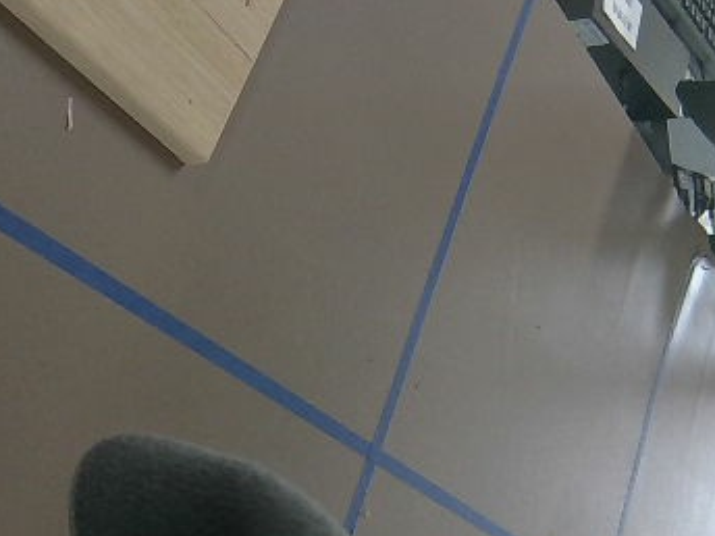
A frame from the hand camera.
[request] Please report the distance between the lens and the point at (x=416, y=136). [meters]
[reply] 0.647 m
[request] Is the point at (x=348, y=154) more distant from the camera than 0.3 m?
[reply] yes
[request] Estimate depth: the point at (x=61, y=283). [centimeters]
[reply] 43.5 cm
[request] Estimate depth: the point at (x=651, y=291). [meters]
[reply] 0.955 m
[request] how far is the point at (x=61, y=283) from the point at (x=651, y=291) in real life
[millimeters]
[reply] 668 mm
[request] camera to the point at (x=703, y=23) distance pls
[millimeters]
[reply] 1222 mm
